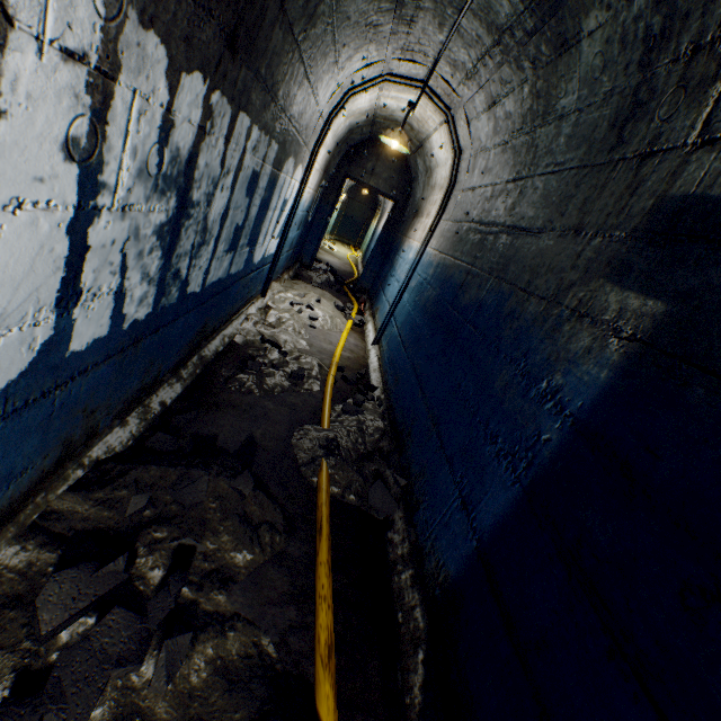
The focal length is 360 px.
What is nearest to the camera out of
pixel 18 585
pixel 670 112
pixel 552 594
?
pixel 552 594

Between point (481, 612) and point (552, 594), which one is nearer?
point (552, 594)

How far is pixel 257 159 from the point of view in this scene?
2.34 meters

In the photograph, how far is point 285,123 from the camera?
263 cm

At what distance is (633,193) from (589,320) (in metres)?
0.56

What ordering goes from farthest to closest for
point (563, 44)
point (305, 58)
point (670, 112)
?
1. point (305, 58)
2. point (563, 44)
3. point (670, 112)

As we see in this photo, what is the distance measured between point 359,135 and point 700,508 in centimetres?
726

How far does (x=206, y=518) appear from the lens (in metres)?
1.69

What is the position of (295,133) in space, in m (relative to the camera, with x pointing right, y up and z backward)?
(-0.55, 1.92, -3.05)

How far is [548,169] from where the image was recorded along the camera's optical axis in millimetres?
2211

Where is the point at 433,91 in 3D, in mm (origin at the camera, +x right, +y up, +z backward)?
(787, 2910, -3904)

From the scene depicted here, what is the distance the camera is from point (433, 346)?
9.63 feet

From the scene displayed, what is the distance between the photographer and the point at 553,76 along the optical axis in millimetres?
2188

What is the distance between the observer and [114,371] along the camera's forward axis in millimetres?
1604

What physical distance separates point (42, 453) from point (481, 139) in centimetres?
404

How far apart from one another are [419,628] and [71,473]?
1.66 m

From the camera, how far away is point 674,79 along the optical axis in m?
1.39

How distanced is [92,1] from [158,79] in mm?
318

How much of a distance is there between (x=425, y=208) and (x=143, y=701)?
19.4 feet

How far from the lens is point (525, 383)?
164 centimetres

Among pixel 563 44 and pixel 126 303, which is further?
pixel 563 44

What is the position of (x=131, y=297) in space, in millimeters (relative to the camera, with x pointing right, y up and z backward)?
(-945, 258, -1485)

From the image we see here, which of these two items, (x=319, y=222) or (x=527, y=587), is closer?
(x=527, y=587)
